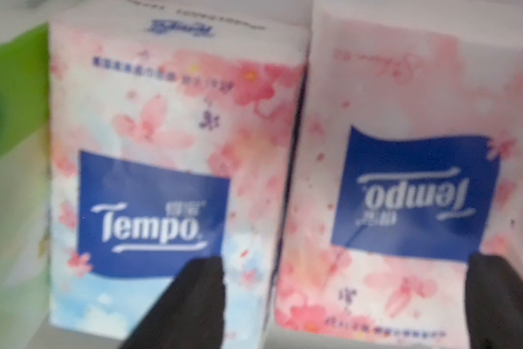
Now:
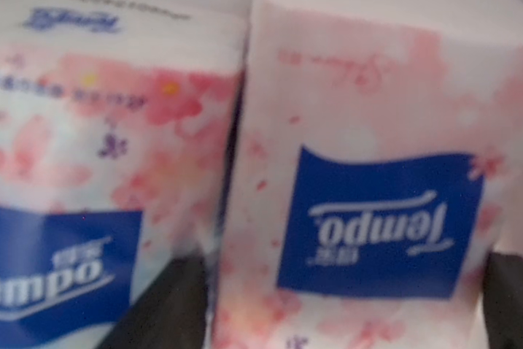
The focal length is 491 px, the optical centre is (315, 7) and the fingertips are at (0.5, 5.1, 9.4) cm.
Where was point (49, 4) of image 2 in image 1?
[163, 16]
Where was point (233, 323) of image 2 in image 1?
[296, 274]
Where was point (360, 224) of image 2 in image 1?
[398, 191]
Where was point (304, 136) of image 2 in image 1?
[353, 118]
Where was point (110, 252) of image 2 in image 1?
[204, 215]
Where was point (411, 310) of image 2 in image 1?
[441, 271]
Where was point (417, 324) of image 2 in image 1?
[447, 284]
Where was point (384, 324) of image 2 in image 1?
[419, 281]
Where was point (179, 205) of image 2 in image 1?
[258, 180]
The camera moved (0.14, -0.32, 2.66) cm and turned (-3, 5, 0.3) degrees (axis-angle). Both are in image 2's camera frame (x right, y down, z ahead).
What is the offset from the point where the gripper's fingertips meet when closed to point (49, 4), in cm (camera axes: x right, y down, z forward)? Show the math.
In image 1: (163, 16)
Lens distortion: small
Corrected for the turn = (163, 16) rotated by (3, -5, -0.3) degrees = (115, -9)
Shift in x = 115 - 49 = 66 px
Pixels from centre = 115 - 315 = -200 px
Depth = (focal length * move right - pixels from centre * move ahead) / shift = (491 * 0.14 - (-200) * 2.66) / 66 = (68.74 - (-532)) / 66 = 600.74 / 66 = 9.1 cm
Right of the camera = (x - centre x) * depth / focal length = (49 - 315) * 9.1 / 491 = -4.9 cm
Down from the camera = (y - centre y) * depth / focal length = (4 - 7) * 9.1 / 491 = -0.1 cm
From the fingertips = (right, down, depth) - fingertips = (-4.9, -0.1, 9.1) - (0.5, 5.1, 9.4) = (-5.4, -5.2, -0.3) cm
Between the fingers? no
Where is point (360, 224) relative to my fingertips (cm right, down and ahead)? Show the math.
In image 1: (398, 191)
Lens distortion: small
Corrected for the turn = (398, 191) rotated by (3, -5, -0.3) degrees = (354, 160)
Shift in y = 160 - 224 = -64 px
Pixels from centre = 160 - 7 = 153 px
Depth = (focal length * move down - pixels from centre * move ahead) / shift = (491 * (-0.32) - 153 * 2.66) / (-64) = (-157.12 - 406.98) / (-64) = -564.1 / (-64) = 8.8 cm
Right of the camera: about 0.8 cm
Down from the camera: about 3.6 cm
From the fingertips = (right, down, depth) - fingertips = (0.8, 3.6, 8.8) - (0.5, 5.1, 9.4) = (0.3, -1.5, -0.6) cm
Between the fingers? maybe
